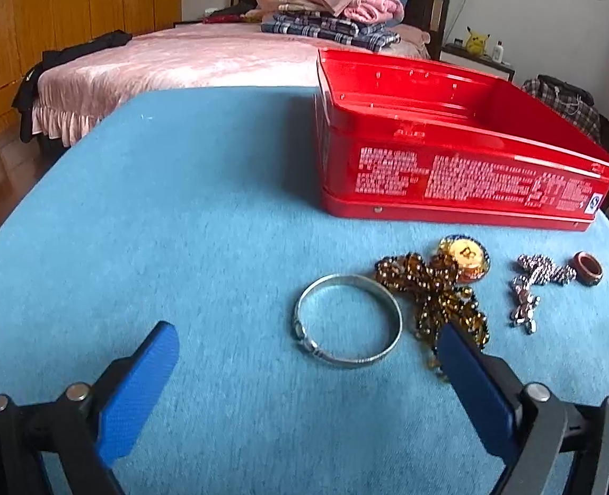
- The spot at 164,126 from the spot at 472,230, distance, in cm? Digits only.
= 30.2
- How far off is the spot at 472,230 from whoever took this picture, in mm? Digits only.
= 199
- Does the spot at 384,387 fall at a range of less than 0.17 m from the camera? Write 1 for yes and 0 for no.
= 1
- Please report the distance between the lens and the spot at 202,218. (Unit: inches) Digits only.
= 7.7
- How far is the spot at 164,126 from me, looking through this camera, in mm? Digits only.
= 302
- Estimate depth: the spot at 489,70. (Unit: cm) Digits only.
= 151.8
